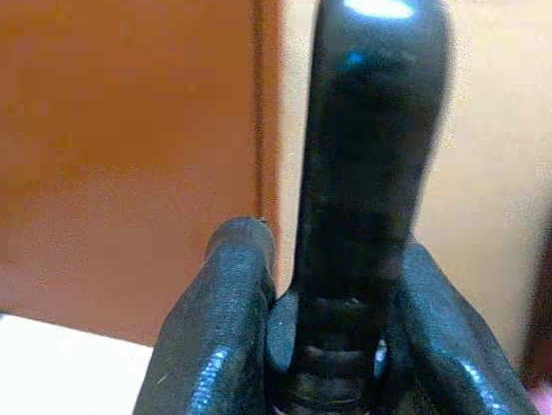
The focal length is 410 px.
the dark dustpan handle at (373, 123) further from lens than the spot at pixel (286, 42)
nope
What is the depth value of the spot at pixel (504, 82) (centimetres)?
around 51.8 centimetres
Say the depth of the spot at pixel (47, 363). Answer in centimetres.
around 103.4 centimetres
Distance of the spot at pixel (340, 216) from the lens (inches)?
around 2.2 inches
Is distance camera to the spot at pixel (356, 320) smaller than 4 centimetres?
nope
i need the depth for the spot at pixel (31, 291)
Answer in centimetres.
around 101.0 centimetres
